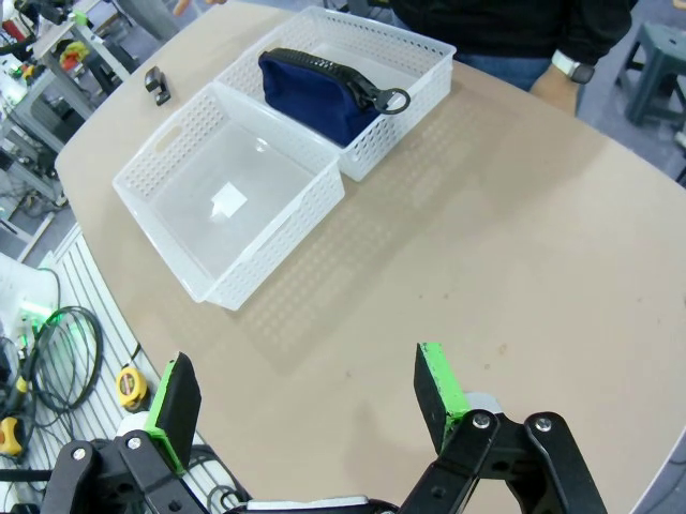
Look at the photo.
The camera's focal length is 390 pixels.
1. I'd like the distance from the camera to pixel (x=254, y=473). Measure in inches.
Approximately 14.7 inches.
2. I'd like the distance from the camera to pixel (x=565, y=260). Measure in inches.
Approximately 14.2 inches.
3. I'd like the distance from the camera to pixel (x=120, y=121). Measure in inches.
Approximately 27.9 inches.
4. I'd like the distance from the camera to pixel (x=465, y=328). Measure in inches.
Approximately 14.7 inches.
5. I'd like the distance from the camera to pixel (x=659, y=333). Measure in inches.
Approximately 11.6 inches.
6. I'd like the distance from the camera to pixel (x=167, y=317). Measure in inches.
Approximately 19.0 inches.
